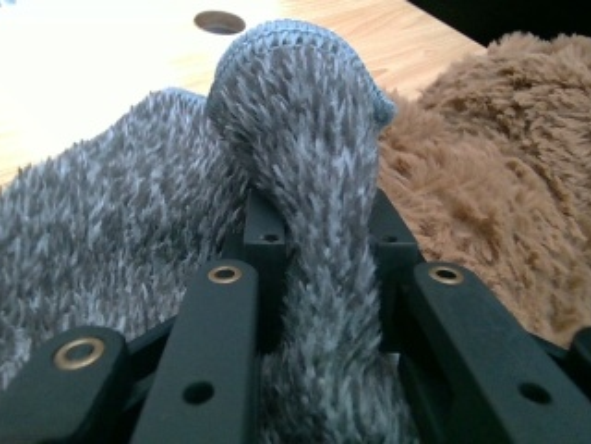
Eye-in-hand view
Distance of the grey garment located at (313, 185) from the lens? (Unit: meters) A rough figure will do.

Looks like 0.09 meters.

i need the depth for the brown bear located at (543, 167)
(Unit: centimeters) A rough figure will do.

The brown bear located at (543, 167) sits about 17 centimeters away.

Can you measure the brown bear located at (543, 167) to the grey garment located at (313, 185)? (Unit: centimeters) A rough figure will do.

They're about 13 centimeters apart.

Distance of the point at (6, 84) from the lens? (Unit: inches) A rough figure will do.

11 inches.

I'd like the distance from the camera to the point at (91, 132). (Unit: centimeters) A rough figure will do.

About 26 centimeters.

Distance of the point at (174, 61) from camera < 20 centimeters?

No.

